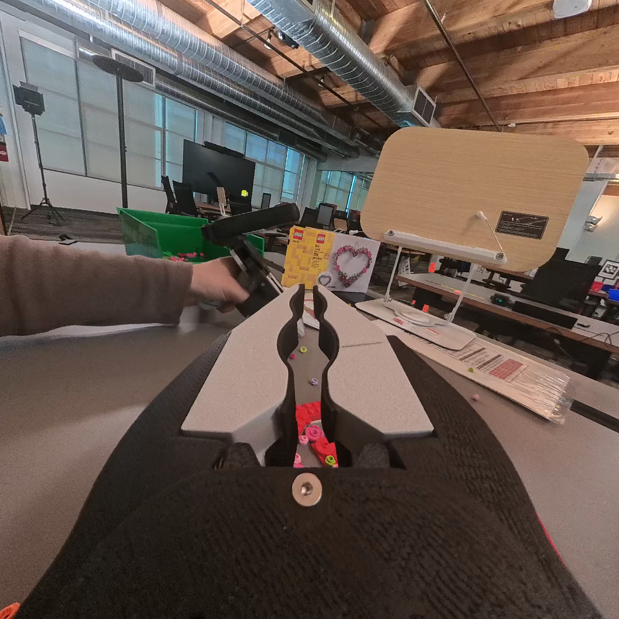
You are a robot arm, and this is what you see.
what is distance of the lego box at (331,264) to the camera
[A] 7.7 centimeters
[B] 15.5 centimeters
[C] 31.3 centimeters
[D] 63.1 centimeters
[D]
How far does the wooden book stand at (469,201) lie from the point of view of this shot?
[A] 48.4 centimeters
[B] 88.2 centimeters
[A]
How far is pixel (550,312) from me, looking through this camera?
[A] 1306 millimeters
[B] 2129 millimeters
[A]
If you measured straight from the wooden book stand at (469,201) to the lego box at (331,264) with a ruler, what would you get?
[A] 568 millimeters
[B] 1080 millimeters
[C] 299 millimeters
[C]
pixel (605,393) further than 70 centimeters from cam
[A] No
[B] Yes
[A]
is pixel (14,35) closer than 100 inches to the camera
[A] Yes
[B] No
[B]
